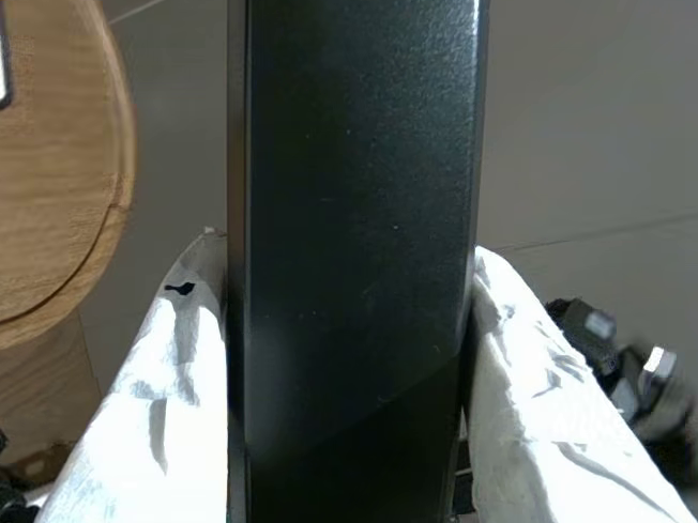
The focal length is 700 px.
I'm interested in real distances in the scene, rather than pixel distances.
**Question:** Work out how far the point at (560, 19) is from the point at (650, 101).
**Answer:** Measured point to point, the point at (560, 19) and the point at (650, 101) are 5.6 inches apart.

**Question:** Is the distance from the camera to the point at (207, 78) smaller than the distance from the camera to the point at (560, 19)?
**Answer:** nope

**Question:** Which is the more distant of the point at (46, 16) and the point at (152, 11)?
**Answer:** Of the point at (46, 16) and the point at (152, 11), the more distant from the viewpoint is the point at (152, 11).

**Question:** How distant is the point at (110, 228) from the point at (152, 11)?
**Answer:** The segment joining the point at (152, 11) and the point at (110, 228) has a length of 26.7 inches.

